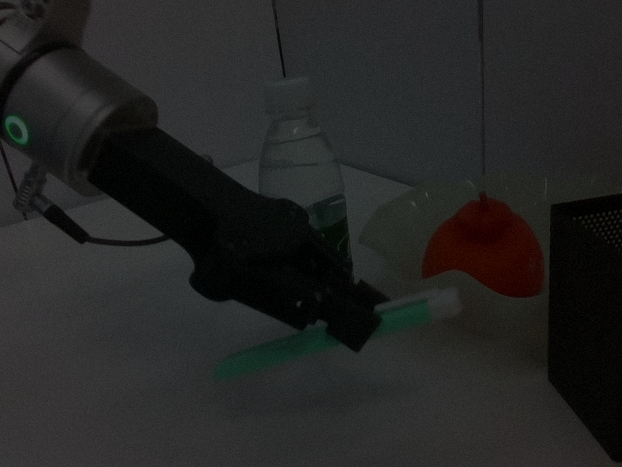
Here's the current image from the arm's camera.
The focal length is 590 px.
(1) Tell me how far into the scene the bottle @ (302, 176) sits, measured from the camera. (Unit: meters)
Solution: ~0.387 m.
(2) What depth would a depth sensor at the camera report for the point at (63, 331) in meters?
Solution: ~0.483 m.
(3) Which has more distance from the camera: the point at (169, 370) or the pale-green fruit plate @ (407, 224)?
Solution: The pale-green fruit plate @ (407, 224).
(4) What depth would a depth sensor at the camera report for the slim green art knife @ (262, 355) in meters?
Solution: ~0.328 m.
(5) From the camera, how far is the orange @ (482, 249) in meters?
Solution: ~0.415 m.
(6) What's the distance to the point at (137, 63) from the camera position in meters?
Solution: ~0.794 m.
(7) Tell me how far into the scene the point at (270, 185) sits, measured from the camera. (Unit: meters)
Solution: ~0.394 m.
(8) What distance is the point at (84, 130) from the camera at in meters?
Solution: ~0.280 m.
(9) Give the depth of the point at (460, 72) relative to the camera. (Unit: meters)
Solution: ~0.594 m.
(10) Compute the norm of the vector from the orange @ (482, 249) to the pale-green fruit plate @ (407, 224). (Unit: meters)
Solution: ~0.090 m.
